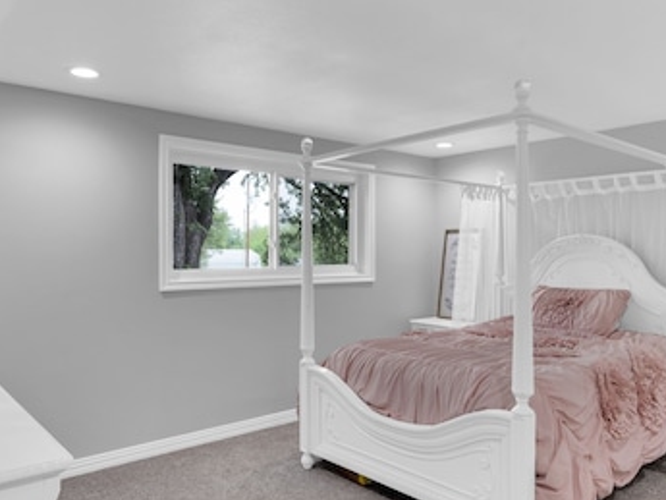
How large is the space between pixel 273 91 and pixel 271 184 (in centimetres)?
120

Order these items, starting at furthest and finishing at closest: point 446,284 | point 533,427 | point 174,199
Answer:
1. point 446,284
2. point 174,199
3. point 533,427

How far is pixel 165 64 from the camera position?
2.83m

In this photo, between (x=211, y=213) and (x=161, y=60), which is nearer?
(x=161, y=60)

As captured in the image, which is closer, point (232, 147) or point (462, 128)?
point (462, 128)

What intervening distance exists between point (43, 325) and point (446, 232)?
11.4ft

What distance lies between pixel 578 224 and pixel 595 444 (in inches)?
76.4

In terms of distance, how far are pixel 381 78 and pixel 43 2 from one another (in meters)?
1.64

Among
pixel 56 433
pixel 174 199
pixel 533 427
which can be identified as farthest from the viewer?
pixel 174 199

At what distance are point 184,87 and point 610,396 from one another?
9.24ft

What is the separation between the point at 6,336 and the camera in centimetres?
314

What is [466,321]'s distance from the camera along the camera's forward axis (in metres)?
4.66

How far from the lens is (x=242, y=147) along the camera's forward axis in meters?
4.12

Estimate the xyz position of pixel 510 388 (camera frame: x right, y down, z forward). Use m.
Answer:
(0.79, 0.62, 2.55)

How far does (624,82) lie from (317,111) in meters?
1.81

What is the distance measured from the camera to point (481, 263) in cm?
452

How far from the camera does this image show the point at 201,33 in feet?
8.01

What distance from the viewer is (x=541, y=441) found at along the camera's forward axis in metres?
2.44

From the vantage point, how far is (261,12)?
223 centimetres

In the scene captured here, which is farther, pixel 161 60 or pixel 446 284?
pixel 446 284

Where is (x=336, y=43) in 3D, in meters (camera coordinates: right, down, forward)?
(0.02, -0.93, 2.58)

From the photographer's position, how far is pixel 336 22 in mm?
2336

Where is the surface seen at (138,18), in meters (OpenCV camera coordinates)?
(-0.77, -0.91, 2.27)
